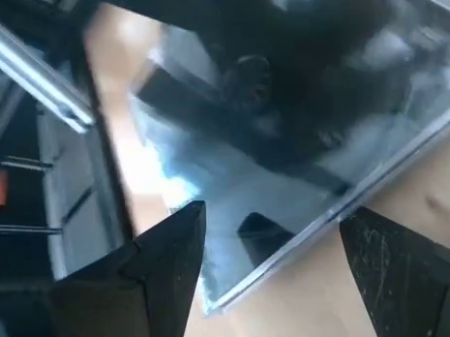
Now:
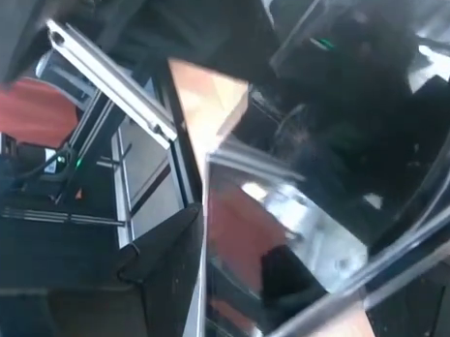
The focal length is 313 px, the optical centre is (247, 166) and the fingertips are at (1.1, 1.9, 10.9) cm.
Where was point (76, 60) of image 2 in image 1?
out of view
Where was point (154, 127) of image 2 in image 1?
[66, 111]
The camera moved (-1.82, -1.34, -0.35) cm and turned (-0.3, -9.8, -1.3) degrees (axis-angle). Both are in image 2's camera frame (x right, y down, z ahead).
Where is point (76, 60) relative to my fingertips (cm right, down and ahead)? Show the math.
Same point in image 1: out of view, so can't triangulate
Estimated depth ≈ 27.4 cm
Right of the camera ≈ -15.1 cm
Down from the camera ≈ -9.4 cm
Offset = (right, down, depth) - fingertips = (-15.1, -9.4, 27.4) - (1.1, 1.9, 10.9) = (-16.2, -11.3, 16.5) cm
Between the fingers? no
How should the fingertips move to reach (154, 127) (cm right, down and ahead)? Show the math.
Same point in image 1: (66, 111)
Lens distortion: small
Corrected for the turn = (66, 111) rotated by (0.3, 9.8, 1.3) degrees = (133, 110)
Parallax in x = 133 - 154 = -21 px
Pixels from centre = 133 - 247 = -114 px
Depth = (focal length · move right - pixels from centre · move ahead) / parallax = (313 · (-1.82) - (-114) · (-0.35)) / (-21) = (-569.66 - 39.9) / (-21) = -609.56 / (-21) = 29.0 cm
Right of the camera = (x - centre x) · depth / focal length = (154 - 247) · 29.0 / 313 = -8.6 cm
Down from the camera = (y - centre y) · depth / focal length = (127 - 166) · 29.0 / 313 = -3.6 cm
Offset = (right, down, depth) - fingertips = (-8.6, -3.6, 29.0) - (1.1, 1.9, 10.9) = (-9.7, -5.5, 18.1) cm
Between the fingers? no
